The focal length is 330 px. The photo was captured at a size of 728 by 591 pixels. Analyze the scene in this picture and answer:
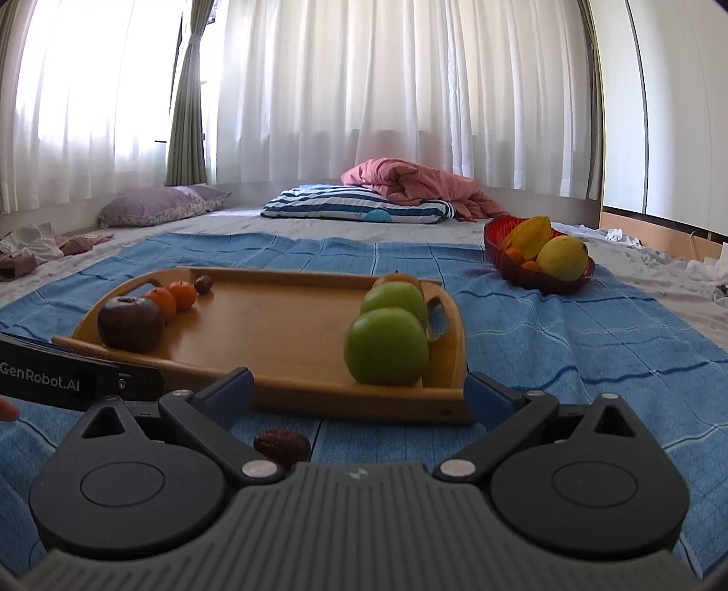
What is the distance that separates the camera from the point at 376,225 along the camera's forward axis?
1094 millimetres

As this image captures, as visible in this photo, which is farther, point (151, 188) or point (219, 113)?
point (219, 113)

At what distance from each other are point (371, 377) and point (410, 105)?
1.681 metres

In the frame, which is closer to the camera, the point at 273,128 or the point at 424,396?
the point at 424,396

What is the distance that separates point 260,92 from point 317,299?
1676mm

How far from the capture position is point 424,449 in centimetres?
18.3

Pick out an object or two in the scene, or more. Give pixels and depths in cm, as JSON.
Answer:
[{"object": "red bowl", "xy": [537, 277], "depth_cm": 47.5}, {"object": "dark purple fruit", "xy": [131, 323], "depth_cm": 23.1}, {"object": "small brown date", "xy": [204, 284], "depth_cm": 39.5}, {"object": "wooden tray", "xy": [282, 387], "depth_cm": 20.1}]

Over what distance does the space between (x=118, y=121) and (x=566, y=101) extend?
7.493ft

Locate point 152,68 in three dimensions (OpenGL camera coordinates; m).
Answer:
(-1.142, 1.218, -1.308)

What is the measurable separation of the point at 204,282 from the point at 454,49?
1743mm

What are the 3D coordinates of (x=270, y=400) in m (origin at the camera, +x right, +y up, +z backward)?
(-0.058, -0.071, -0.205)

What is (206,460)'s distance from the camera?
5.5 centimetres

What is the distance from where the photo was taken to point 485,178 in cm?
160.5

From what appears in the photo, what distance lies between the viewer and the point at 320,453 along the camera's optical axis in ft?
0.581

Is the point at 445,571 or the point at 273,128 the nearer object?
the point at 445,571

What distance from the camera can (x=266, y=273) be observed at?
0.440m

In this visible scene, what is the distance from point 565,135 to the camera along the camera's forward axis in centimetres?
146.8

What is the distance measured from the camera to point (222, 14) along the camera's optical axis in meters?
1.404
